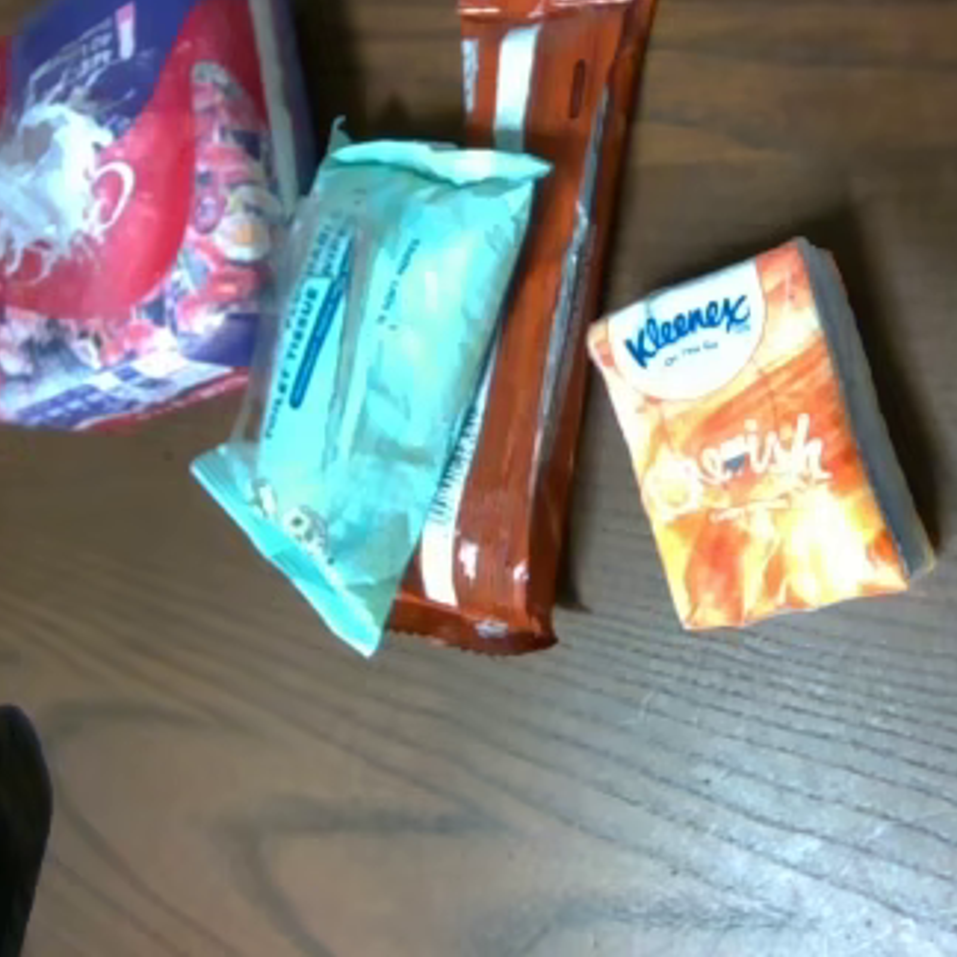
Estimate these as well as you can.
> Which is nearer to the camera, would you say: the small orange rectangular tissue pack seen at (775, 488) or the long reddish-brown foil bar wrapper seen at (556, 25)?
Weighing the small orange rectangular tissue pack seen at (775, 488) against the long reddish-brown foil bar wrapper seen at (556, 25) for camera distance, the nearer is the small orange rectangular tissue pack.
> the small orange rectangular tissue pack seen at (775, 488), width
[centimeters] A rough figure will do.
The real-world width of the small orange rectangular tissue pack seen at (775, 488) is close to 5 centimeters.
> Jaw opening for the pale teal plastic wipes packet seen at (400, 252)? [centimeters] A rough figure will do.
A gripper closing on the pale teal plastic wipes packet seen at (400, 252) needs an opening of about 5 centimeters.
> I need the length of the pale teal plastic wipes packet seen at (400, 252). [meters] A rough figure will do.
The real-world length of the pale teal plastic wipes packet seen at (400, 252) comes to approximately 0.12 meters.
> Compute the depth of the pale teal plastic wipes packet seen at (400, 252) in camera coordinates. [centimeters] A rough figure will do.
In camera coordinates, the pale teal plastic wipes packet seen at (400, 252) has a depth of 22 centimeters.
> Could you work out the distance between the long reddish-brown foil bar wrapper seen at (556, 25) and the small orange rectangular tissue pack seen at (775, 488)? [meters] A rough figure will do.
The 3D distance between the long reddish-brown foil bar wrapper seen at (556, 25) and the small orange rectangular tissue pack seen at (775, 488) comes to 0.13 meters.
